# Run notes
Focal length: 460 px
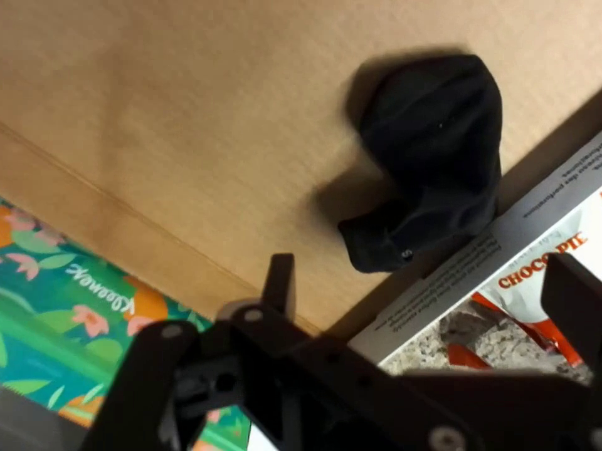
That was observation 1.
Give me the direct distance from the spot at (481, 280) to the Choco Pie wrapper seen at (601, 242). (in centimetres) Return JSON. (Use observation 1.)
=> {"answer_cm": 7.4}
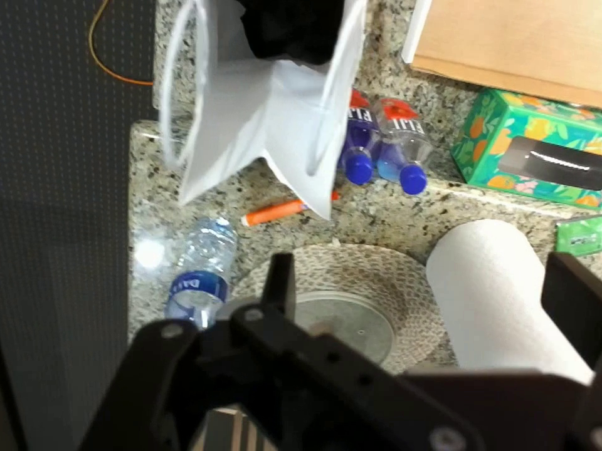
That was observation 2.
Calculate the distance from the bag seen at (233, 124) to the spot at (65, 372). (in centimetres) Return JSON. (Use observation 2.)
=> {"answer_cm": 250.7}
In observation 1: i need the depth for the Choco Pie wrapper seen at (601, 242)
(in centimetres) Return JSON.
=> {"answer_cm": 25.7}
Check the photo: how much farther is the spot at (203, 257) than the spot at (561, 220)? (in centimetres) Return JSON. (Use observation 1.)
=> {"answer_cm": 5.4}
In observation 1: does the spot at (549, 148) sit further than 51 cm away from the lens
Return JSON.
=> {"answer": false}
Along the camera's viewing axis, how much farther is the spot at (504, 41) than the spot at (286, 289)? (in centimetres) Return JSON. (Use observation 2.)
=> {"answer_cm": 45.8}
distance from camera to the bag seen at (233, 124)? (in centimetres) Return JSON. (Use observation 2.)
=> {"answer_cm": 37.3}
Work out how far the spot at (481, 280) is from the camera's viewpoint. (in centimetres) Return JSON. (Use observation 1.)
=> {"answer_cm": 26.5}
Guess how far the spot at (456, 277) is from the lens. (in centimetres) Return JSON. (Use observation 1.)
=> {"answer_cm": 28.0}
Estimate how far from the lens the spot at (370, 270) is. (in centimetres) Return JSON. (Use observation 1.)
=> {"answer_cm": 26.6}
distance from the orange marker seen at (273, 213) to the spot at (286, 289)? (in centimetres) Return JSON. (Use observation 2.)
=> {"answer_cm": 47.8}
